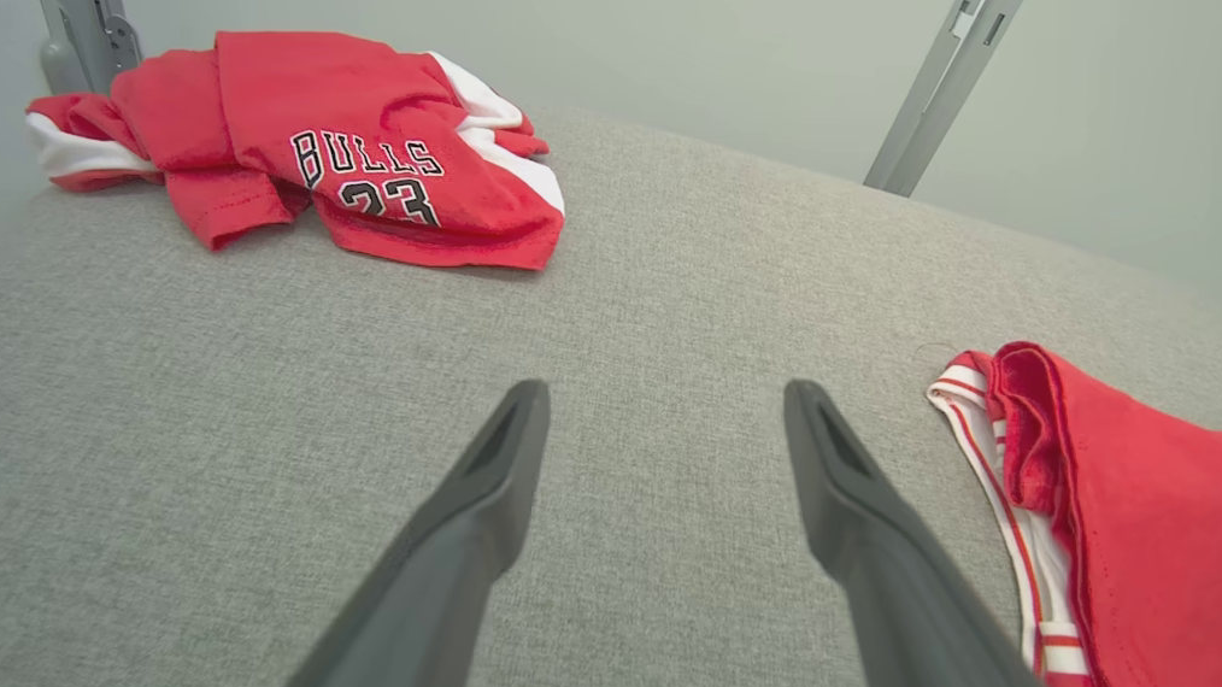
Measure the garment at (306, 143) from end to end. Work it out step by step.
Physical size ≈ 23.1 cm
Edge pixels: (28, 122), (533, 161)
Apparent size = √((533 − 28)² + (161 − 122)²) = 507 px
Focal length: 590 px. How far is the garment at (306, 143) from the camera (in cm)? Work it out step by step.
Depth = focal length × physical size / apparent size = 590 × 23.1 / 507 = 26.9 cm
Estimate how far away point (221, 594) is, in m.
0.16
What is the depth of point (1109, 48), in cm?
68.1
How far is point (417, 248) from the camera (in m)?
0.26
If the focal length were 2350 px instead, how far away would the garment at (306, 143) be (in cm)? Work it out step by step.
Depth = focal length × physical size / apparent size = 2350 × 23.1 / 507 = 107.1 cm
